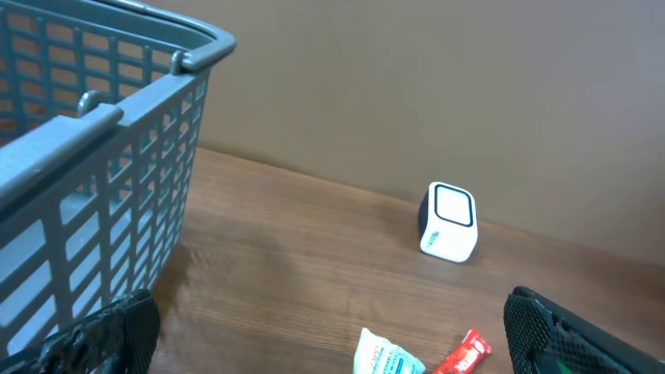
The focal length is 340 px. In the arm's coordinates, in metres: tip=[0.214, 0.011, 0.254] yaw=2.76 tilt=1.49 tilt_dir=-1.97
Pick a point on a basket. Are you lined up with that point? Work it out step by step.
Basket: at (107, 60)
Going straight down, the gripper lands: below the image
Error right in the image ~ -0.232 m
Error up in the image ~ 0.301 m
Image right, in the arm's axes = (cos(yaw), sin(yaw)) = (cos(2.76), sin(2.76)) = (-0.928, 0.372)
Image up, in the arm's axes = (-sin(yaw), cos(yaw)) = (-0.372, -0.928)
Move = error right * image right + error up * image up = -0.232 * (-0.928, 0.372) + 0.301 * (-0.372, -0.928) = (0.103, -0.366) m
New position = tip + move = (0.214, 0.011) + (0.103, -0.366) = (0.317, -0.355) m
Distance to move = sqrt(0.103**2 + (-0.366)**2) = 0.380 m
Lined up (within 0.02 m)? 0.380 >= 0.02, so no
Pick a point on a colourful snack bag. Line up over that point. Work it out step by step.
Colourful snack bag: at (474, 348)
Going straight down, the gripper lands: below the image
Error right in the image ~ 0.254 m
Error up in the image ~ 0.195 m
Image right, in the arm's axes = (cos(yaw), sin(yaw)) = (cos(2.76), sin(2.76)) = (-0.928, 0.372)
Image up, in the arm's axes = (-sin(yaw), cos(yaw)) = (-0.372, -0.928)
Move = error right * image right + error up * image up = 0.254 * (-0.928, 0.372) + 0.195 * (-0.372, -0.928) = (-0.308, -0.086) m
New position = tip + move = (0.214, 0.011) + (-0.308, -0.086) = (-0.094, -0.075) m
Distance to move = sqrt((-0.308)**2 + (-0.086)**2) = 0.320 m
Lined up to begin with (within 0.02 m)? 0.320 >= 0.02, so no
